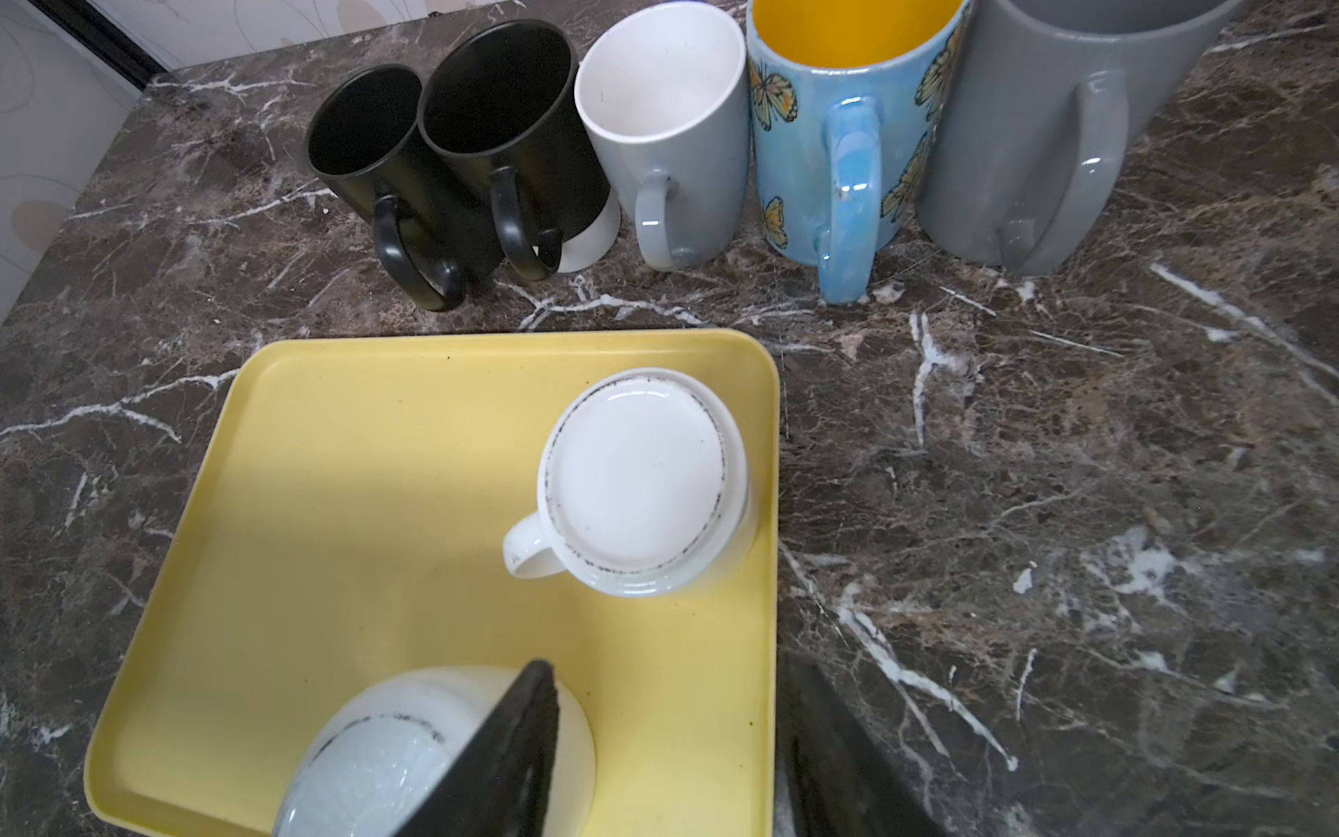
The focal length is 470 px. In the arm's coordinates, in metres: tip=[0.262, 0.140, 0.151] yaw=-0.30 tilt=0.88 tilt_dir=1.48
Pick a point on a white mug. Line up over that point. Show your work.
White mug: at (644, 518)
Going straight down, the gripper lands at: (735, 644)
Gap right in the picture: about -0.022 m
Gap up in the picture: about 0.041 m
Picture right, in the arm's axes = (cos(yaw), sin(yaw)) = (cos(-0.30), sin(-0.30)) = (0.955, -0.296)
Picture up, in the arm's axes = (-sin(yaw), cos(yaw)) = (0.296, 0.955)
Move = gap right * picture right + gap up * picture up = -0.022 * (0.955, -0.296) + 0.041 * (0.296, 0.955) = (-0.009, 0.046) m
Goal = tip + move = (0.262, 0.140) + (-0.009, 0.046) = (0.253, 0.186) m
Length of the move = sqrt((-0.009)^2 + 0.046^2) = 0.047 m
Lined up to begin with (within 0.02 m)? 0.047 >= 0.02, so no
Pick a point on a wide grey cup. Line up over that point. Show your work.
Wide grey cup: at (1067, 74)
Going straight down, the gripper lands at: (735, 644)
Gap right in the picture: about 0.137 m
Gap up in the picture: about 0.174 m
Picture right, in the arm's axes = (cos(yaw), sin(yaw)) = (cos(-0.30), sin(-0.30)) = (0.955, -0.296)
Picture up, in the arm's axes = (-sin(yaw), cos(yaw)) = (0.296, 0.955)
Move = gap right * picture right + gap up * picture up = 0.137 * (0.955, -0.296) + 0.174 * (0.296, 0.955) = (0.182, 0.126) m
Goal = tip + move = (0.262, 0.140) + (0.182, 0.126) = (0.444, 0.266) m
Length of the move = sqrt(0.182^2 + 0.126^2) = 0.221 m
Lined up to begin with (within 0.02 m)? 0.221 >= 0.02, so no
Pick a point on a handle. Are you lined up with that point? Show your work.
Handle: at (848, 242)
Going straight down, the gripper lands at: (735, 644)
Gap right in the picture: about 0.062 m
Gap up in the picture: about 0.139 m
Picture right, in the arm's axes = (cos(yaw), sin(yaw)) = (cos(-0.30), sin(-0.30)) = (0.955, -0.296)
Picture up, in the arm's axes = (-sin(yaw), cos(yaw)) = (0.296, 0.955)
Move = gap right * picture right + gap up * picture up = 0.062 * (0.955, -0.296) + 0.139 * (0.296, 0.955) = (0.100, 0.114) m
Goal = tip + move = (0.262, 0.140) + (0.100, 0.114) = (0.362, 0.254) m
Length of the move = sqrt(0.100^2 + 0.114^2) = 0.152 m
Lined up (within 0.02 m)? 0.152 >= 0.02, so no
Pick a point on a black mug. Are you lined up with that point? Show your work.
Black mug: at (369, 181)
Going straight down, the gripper lands at: (735, 644)
Gap right in the picture: about -0.174 m
Gap up in the picture: about 0.214 m
Picture right, in the arm's axes = (cos(yaw), sin(yaw)) = (cos(-0.30), sin(-0.30)) = (0.955, -0.296)
Picture up, in the arm's axes = (-sin(yaw), cos(yaw)) = (0.296, 0.955)
Move = gap right * picture right + gap up * picture up = -0.174 * (0.955, -0.296) + 0.214 * (0.296, 0.955) = (-0.103, 0.256) m
Goal = tip + move = (0.262, 0.140) + (-0.103, 0.256) = (0.159, 0.396) m
Length of the move = sqrt((-0.103)^2 + 0.256^2) = 0.276 m
Lined up (within 0.02 m)? 0.276 >= 0.02, so no
